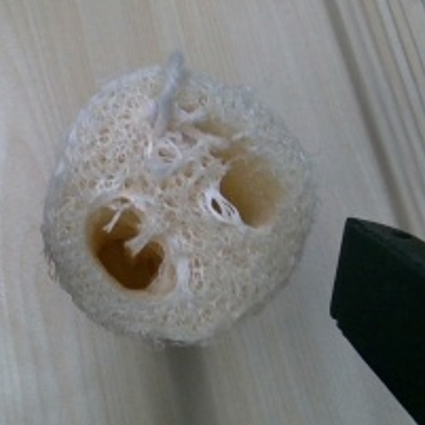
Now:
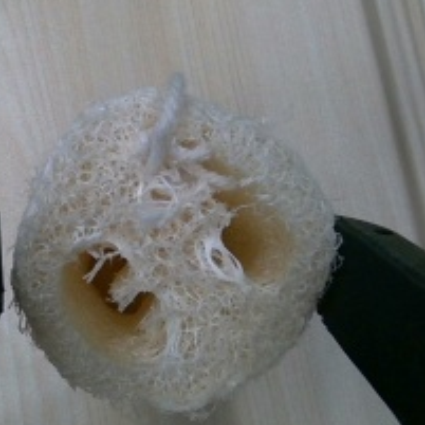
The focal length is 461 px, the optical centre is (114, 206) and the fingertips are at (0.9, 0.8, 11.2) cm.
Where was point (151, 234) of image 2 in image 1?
[160, 185]
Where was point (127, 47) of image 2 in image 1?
[127, 63]
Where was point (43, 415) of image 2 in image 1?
[60, 400]
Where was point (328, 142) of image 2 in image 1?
[310, 137]
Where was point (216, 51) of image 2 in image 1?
[205, 62]
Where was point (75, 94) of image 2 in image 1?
[80, 102]
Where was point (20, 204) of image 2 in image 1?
[33, 204]
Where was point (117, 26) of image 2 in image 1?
[117, 45]
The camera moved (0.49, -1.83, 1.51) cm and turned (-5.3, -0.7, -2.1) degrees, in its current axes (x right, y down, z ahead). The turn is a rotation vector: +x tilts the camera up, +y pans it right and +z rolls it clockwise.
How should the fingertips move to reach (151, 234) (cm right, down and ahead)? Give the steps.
Same point in image 1: (160, 185)
Lens distortion: small
With the camera's turn undone = (160, 185) rotated by (5.3, 0.7, 2.1) degrees = (168, 144)
Shift in y = 144 − 234 = -90 px
Pixels from centre = 144 − 206 = -62 px
Depth = (focal length × move down − pixels from centre × move ahead) / shift = (461 × (-1.83) − (-62) × 1.51) / (-90) = (-843.63 − (-93.62)) / (-90) = -750.01 / (-90) = 8.3 cm
Right of the camera = (x − centre x) × depth / focal length = (151 − 114) × 8.3 / 461 = 0.7 cm
Down from the camera = (y − centre y) × depth / focal length = (234 − 206) × 8.3 / 461 = 0.5 cm
Offset = (right, down, depth) − fingertips = (0.7, 0.5, 8.3) − (0.9, 0.8, 11.2) = (-0.2, -0.3, -2.9) cm
If I closed now, would that point be between the fingertips? maybe
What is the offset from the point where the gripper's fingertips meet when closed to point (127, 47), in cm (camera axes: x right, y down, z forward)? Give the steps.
Same point in image 1: (127, 63)
Lens distortion: small
With the camera's turn undone = (127, 63) rotated by (5.3, 0.7, 2.1) degrees = (139, 15)
Shift in y = 15 − 47 = -32 px
Pixels from centre = 15 − 206 = -191 px
Depth = (focal length × move down − pixels from centre × move ahead) / shift = (461 × (-1.83) − (-191) × 1.51) / (-32) = (-843.63 − (-288.41)) / (-32) = -555.22 / (-32) = 17.4 cm
Right of the camera = (x − centre x) × depth / focal length = (127 − 114) × 17.4 / 461 = 0.5 cm
Down from the camera = (y − centre y) × depth / focal length = (47 − 206) × 17.4 / 461 = -6.0 cm
Offset = (right, down, depth) − fingertips = (0.5, -6.0, 17.4) − (0.9, 0.8, 11.2) = (-0.4, -6.8, 6.2) cm
If I closed now, would that point be between the fingertips? no
